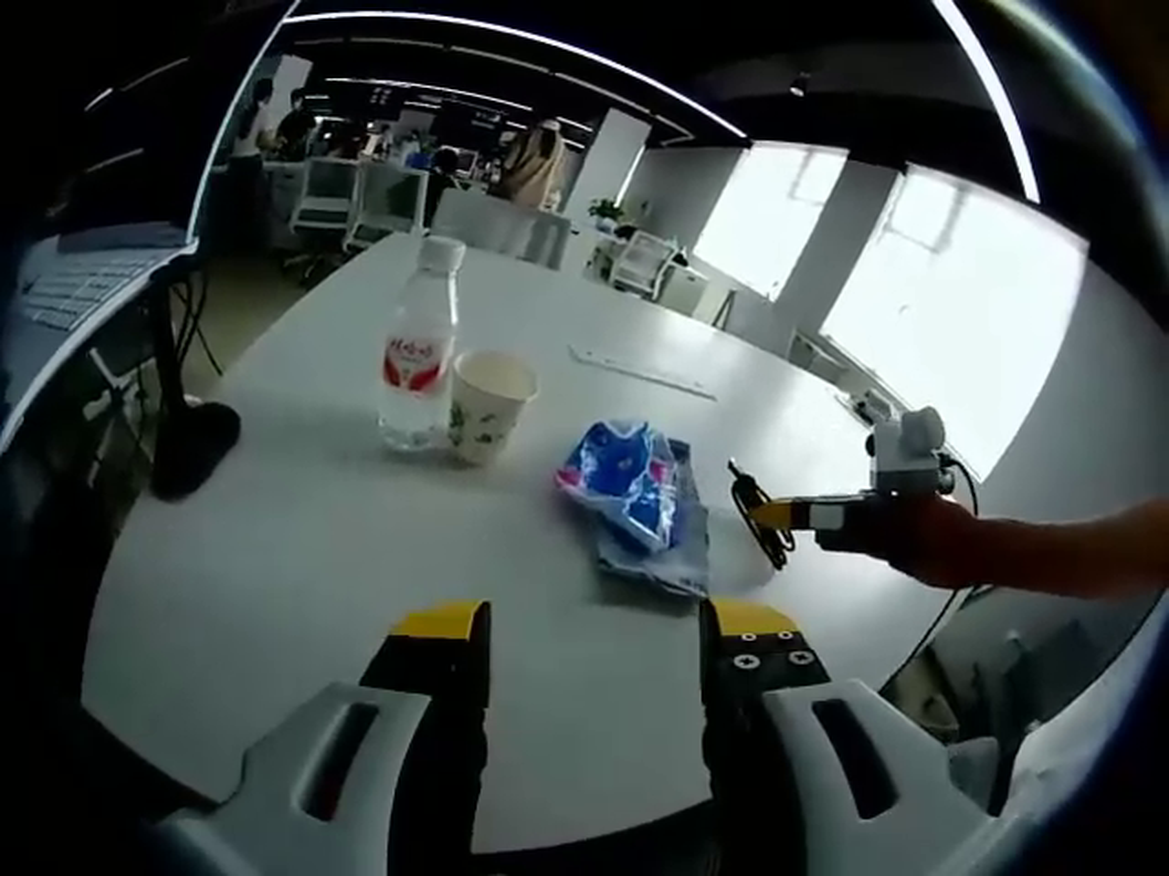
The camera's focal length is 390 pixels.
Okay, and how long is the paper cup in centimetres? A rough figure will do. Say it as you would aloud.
Ten centimetres.
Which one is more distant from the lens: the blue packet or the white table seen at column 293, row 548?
The blue packet.
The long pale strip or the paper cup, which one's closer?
The paper cup.
